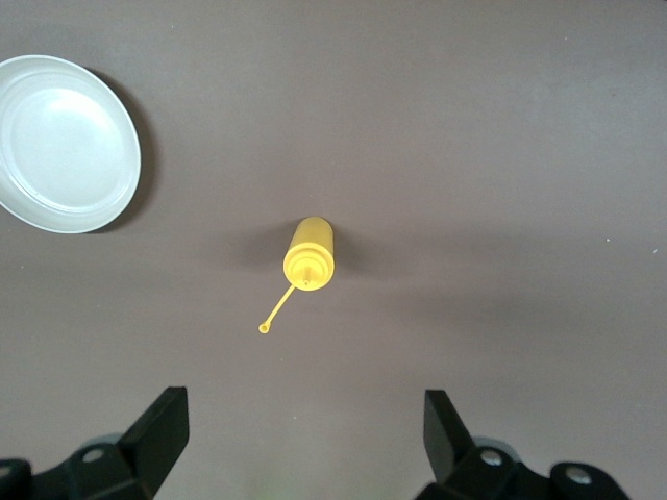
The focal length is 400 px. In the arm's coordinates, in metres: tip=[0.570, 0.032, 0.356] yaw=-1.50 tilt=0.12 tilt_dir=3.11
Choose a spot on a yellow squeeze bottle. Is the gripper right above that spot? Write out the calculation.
Yellow squeeze bottle: at (309, 257)
Where the gripper would land: (324, 264)
Gap right in the picture ≈ -0.014 m
Gap up in the picture ≈ 0.007 m
Picture right, in the arm's axes = (cos(yaw), sin(yaw)) = (cos(-1.50), sin(-1.50)) = (0.071, -0.997)
Picture up, in the arm's axes = (-sin(yaw), cos(yaw)) = (0.997, 0.071)
Move = gap right * picture right + gap up * picture up = -0.014 * (0.071, -0.997) + 0.007 * (0.997, 0.071) = (0.006, 0.014) m
New position = tip + move = (0.570, 0.032) + (0.006, 0.014) = (0.576, 0.046) m
Length of the move = sqrt(0.006^2 + 0.014^2) = 0.015 m
Lined up (within 0.02 m)? 0.015 < 0.02, so yes
